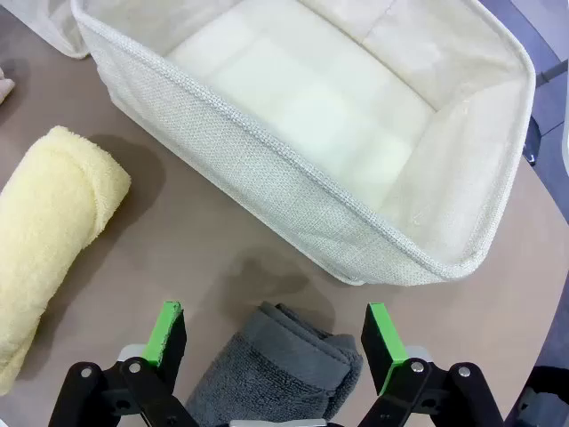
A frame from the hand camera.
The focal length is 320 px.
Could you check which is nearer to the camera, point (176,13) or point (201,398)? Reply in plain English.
Point (201,398) sits closer.
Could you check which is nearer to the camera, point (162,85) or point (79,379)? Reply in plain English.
Point (79,379) sits closer.
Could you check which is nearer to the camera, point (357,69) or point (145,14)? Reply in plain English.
Point (145,14) sits closer.
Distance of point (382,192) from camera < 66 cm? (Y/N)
Y
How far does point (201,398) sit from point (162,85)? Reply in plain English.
18.5 cm
